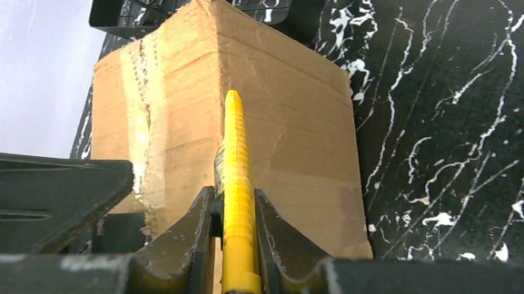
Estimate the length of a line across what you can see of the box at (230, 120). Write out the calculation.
Real size ~ 21.8 cm
Edges: (94, 105), (354, 135)
Size in the image = sqrt((354 - 94)**2 + (135 - 105)**2) = 262 px
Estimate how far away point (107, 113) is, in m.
0.271
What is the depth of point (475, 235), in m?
0.253
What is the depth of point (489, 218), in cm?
24.9
